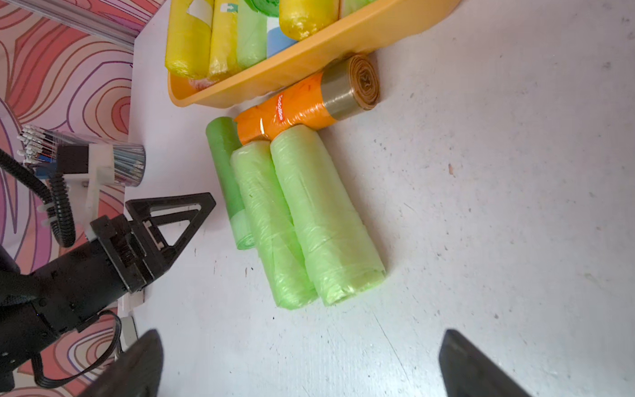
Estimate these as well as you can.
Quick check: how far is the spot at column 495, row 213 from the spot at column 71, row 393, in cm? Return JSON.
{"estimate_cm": 82.1}
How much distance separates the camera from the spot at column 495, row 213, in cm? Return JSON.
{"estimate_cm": 20.3}
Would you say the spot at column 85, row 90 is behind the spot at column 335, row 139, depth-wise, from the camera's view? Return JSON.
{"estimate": true}
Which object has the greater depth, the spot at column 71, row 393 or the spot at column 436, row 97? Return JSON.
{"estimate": "spot at column 71, row 393"}
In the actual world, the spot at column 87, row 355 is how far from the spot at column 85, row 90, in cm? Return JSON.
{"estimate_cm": 54.5}
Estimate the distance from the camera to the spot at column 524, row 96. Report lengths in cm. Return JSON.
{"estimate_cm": 19.3}
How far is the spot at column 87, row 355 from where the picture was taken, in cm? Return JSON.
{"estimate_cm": 64.2}
